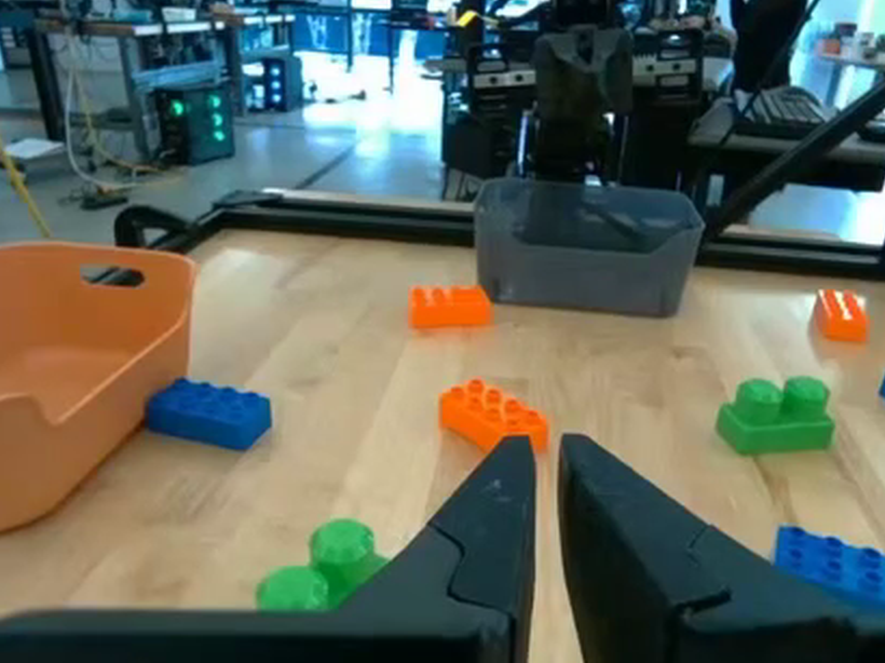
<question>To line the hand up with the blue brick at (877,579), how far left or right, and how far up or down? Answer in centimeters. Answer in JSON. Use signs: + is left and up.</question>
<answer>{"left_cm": -16.3, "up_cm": -14.1}</answer>
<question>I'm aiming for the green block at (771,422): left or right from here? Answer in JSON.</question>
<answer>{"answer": "right"}</answer>
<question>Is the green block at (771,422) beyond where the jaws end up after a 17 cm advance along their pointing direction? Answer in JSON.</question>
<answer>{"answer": true}</answer>
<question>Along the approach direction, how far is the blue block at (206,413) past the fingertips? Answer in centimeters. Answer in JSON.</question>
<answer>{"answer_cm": 26.6}</answer>
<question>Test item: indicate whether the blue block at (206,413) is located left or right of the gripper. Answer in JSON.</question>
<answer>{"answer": "left"}</answer>
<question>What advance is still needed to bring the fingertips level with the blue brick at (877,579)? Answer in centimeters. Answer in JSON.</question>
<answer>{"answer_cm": 15.9}</answer>
